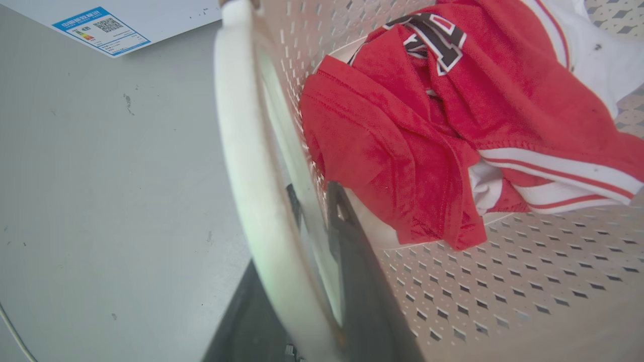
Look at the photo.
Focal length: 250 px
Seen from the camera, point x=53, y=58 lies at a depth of 0.46 m.
